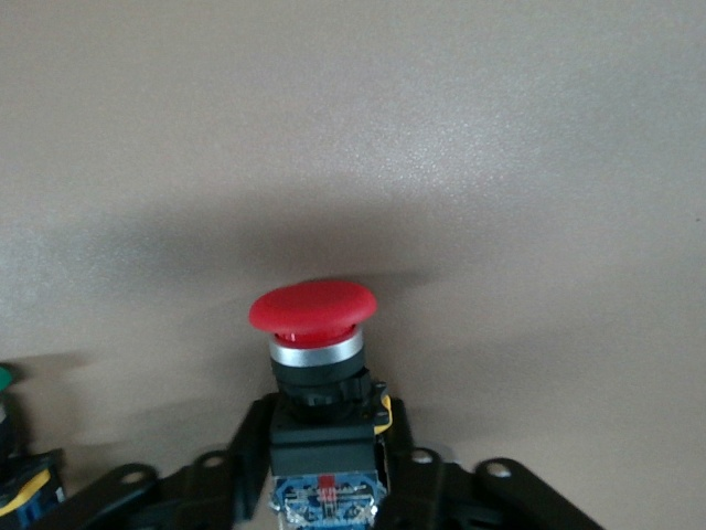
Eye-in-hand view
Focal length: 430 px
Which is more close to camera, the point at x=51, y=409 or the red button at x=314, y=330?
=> The red button at x=314, y=330
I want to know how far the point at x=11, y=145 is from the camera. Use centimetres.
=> 14.4 centimetres
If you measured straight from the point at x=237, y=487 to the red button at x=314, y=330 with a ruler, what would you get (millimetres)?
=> 48 millimetres
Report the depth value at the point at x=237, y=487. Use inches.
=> 4.6 inches
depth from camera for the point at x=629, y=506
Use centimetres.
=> 15.9 centimetres
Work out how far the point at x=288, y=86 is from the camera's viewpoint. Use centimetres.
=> 13.9 centimetres
